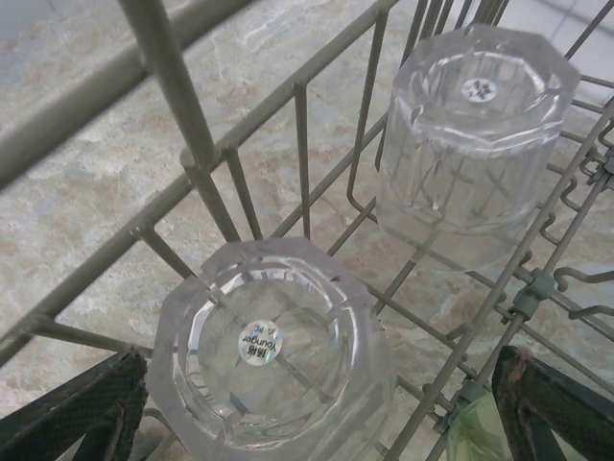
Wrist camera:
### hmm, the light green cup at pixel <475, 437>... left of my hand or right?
right

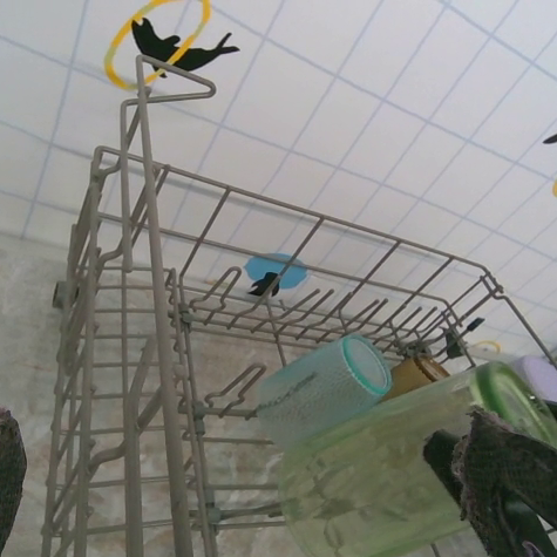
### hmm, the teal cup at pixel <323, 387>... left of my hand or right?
right

